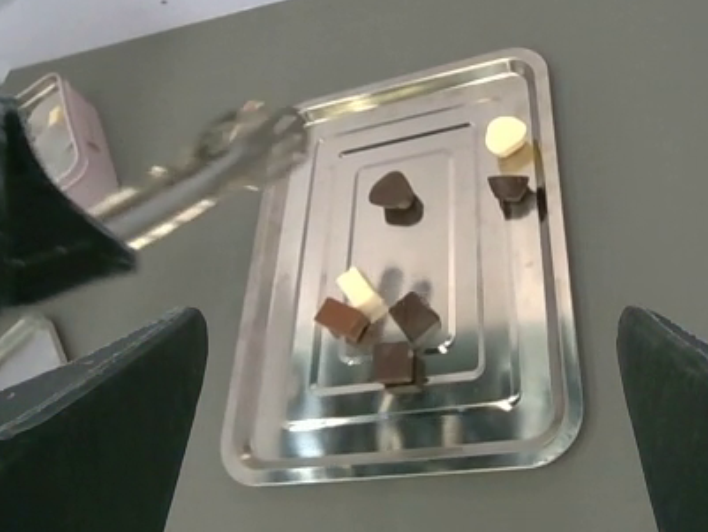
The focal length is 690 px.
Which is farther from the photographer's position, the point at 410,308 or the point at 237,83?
the point at 237,83

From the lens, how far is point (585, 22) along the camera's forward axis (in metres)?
0.564

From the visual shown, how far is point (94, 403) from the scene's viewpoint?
0.104m

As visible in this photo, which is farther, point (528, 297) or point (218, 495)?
point (218, 495)

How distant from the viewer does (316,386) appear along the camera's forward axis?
1.689 ft

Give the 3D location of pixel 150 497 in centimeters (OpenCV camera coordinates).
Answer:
(-3.5, 4.0, 12.5)

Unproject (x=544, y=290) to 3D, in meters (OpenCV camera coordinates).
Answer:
(0.131, 0.017, 0.467)

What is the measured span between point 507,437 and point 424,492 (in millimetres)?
63

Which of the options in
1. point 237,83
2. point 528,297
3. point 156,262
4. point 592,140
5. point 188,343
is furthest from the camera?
point 237,83

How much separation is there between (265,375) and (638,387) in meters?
0.429

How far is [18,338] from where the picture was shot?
0.675 metres

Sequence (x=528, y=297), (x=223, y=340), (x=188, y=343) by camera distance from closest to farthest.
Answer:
1. (x=188, y=343)
2. (x=528, y=297)
3. (x=223, y=340)

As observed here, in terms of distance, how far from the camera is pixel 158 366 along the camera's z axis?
127mm

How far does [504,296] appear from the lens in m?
0.480

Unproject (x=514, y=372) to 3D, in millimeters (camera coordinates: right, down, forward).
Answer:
(106, 70, 451)

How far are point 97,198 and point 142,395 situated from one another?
2.086 feet

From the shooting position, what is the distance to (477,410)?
17.73 inches

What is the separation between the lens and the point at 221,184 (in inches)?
16.32

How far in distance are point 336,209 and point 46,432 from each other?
50.1 centimetres

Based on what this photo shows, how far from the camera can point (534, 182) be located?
20.14 inches

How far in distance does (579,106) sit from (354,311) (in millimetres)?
238

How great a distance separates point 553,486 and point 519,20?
1.315ft

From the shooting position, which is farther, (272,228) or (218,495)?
(272,228)
